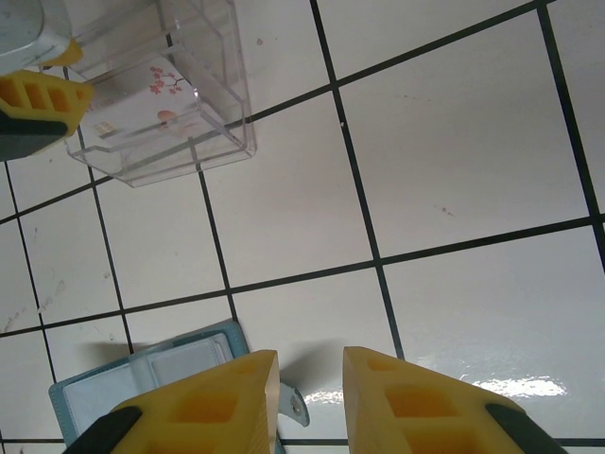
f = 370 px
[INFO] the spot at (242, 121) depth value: 9.0 in
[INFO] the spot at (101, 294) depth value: 11.4 in
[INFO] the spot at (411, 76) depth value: 7.4 in
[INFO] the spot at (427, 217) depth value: 7.5 in
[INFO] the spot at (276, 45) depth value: 8.5 in
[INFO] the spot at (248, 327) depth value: 9.4 in
